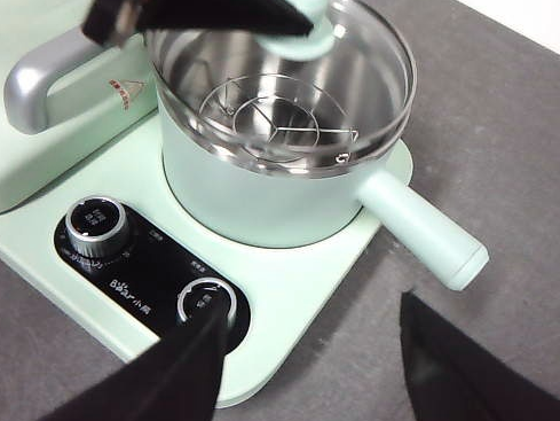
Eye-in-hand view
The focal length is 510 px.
Q1. Need depth of the point at (61,2) from the camera. Don't use digits.
A1. Thirty-nine centimetres

Q2. Need to know how much deeper the point at (361,234) is than the point at (197,405). Don't use digits.
A2. Twenty-six centimetres

Q3. depth of the point at (198,338)
Don't use digits.
A3. Ten centimetres

Q4. Would you say the point at (302,340) lies more than 20 centimetres from where the camera is? Return a boolean.
A4. True

Q5. what depth is the point at (384,186) at
Don't use digits.
A5. Thirty centimetres

